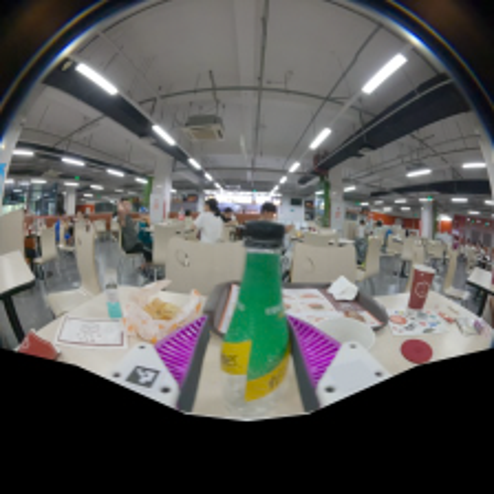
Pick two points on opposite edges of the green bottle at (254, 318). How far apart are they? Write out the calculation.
Physical size ~ 4.0 cm
Edge pixels: (232, 318), (285, 318)
Size in pixels = 285 - 232 = 53 px
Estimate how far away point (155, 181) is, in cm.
588.8
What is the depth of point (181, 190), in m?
7.221
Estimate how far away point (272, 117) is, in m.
3.918
